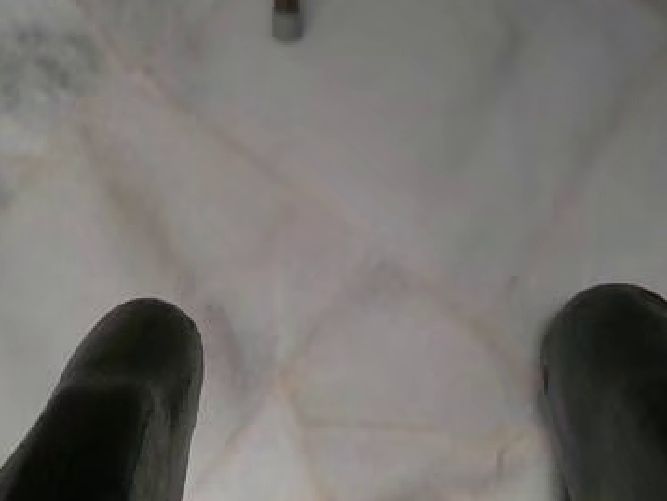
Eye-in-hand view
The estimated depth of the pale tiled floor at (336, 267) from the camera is 25 inches.
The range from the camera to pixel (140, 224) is 26 inches.
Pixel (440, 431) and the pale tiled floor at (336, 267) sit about 6 inches from each other.
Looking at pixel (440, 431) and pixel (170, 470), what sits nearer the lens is pixel (170, 470).
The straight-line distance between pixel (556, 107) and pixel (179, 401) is 22 inches.
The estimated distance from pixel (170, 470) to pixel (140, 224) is 24 inches.
